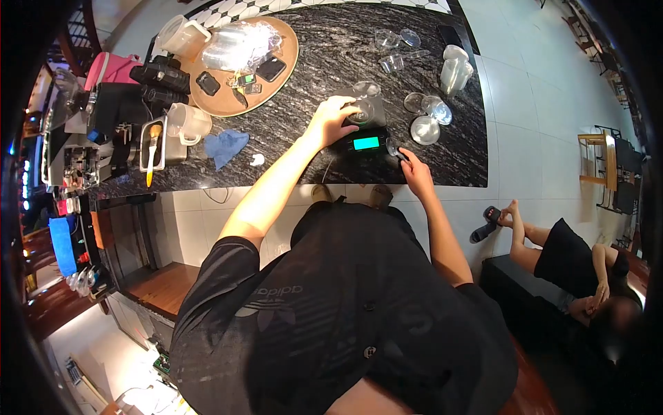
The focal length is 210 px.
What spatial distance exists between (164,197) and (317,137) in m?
2.07

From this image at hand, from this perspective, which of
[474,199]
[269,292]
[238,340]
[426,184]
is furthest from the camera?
[474,199]

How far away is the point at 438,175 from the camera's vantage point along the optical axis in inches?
22.06

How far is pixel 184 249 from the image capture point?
1.72m

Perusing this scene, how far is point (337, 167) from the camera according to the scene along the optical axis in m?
0.58

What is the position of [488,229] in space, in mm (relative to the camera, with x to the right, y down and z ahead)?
(1229, 136, 1342)

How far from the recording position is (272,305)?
0.19 m

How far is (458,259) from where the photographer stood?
14.91 inches

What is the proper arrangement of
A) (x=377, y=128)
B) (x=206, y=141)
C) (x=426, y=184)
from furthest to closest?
(x=206, y=141) > (x=377, y=128) > (x=426, y=184)

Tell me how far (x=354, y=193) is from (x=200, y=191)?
130.8 cm

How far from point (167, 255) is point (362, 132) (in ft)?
7.97

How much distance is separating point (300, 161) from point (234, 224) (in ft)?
0.57

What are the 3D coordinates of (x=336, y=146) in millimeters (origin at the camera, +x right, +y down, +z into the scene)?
(12, -184, 572)

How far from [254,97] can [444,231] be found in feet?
2.10

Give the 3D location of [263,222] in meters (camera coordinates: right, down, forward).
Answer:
(-0.118, 0.017, 0.347)

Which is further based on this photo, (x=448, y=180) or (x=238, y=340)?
(x=448, y=180)

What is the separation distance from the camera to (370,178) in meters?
0.58

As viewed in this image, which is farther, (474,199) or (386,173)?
(474,199)

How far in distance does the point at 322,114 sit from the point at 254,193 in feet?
0.74

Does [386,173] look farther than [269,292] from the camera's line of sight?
Yes

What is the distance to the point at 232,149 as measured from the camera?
571mm

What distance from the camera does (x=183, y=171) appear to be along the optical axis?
2.089 feet

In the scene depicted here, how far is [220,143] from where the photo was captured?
0.55m
